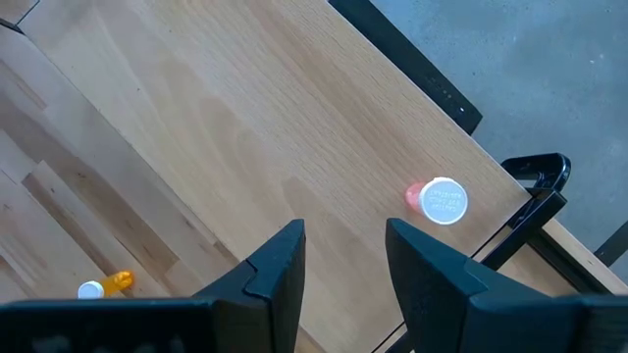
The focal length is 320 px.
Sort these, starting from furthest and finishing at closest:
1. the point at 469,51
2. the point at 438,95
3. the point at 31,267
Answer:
the point at 469,51 → the point at 438,95 → the point at 31,267

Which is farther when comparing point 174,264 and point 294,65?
point 174,264

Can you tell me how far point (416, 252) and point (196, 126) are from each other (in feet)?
0.73

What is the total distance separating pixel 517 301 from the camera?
5.6 cm

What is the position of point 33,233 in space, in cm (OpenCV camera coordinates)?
(-38.4, 7.7, 42.3)

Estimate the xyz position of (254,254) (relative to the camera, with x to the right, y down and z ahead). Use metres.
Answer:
(-0.016, 0.019, 0.077)

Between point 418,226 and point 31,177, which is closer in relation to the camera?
point 418,226

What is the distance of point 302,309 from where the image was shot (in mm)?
247

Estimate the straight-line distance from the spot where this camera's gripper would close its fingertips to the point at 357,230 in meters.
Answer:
0.14

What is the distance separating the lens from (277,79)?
0.832 feet

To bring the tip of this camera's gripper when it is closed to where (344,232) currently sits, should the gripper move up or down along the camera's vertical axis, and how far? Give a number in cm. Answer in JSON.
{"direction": "down", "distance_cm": 2.5}

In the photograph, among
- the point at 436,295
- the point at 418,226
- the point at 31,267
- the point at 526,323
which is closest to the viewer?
the point at 526,323

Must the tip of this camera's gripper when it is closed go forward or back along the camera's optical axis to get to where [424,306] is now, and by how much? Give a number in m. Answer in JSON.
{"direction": "back", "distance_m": 0.031}

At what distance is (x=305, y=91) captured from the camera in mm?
252

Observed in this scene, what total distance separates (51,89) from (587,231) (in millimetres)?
1549

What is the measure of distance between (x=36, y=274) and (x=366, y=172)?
0.47m

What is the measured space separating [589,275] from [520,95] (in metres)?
1.01

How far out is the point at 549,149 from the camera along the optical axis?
1159 mm

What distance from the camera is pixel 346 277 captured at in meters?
0.25

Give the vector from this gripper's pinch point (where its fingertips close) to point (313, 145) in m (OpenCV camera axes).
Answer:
(-0.015, -0.043, 0.141)

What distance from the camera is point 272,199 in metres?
0.25

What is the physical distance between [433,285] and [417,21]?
1.32 meters

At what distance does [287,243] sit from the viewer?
0.08 m

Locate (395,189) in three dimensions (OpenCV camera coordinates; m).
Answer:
(0.059, 0.010, 0.246)

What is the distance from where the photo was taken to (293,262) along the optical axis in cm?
7.8

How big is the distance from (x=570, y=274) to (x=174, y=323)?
455 mm
